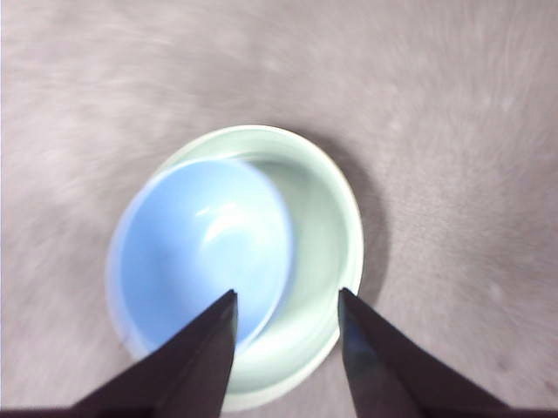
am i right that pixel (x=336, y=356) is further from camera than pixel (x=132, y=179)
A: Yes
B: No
B
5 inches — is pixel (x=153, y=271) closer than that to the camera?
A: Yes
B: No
B
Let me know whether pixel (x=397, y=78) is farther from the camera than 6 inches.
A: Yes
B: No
A
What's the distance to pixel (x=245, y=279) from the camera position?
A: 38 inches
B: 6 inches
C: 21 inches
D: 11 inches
D
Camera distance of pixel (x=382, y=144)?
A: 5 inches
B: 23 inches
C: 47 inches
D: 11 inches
D
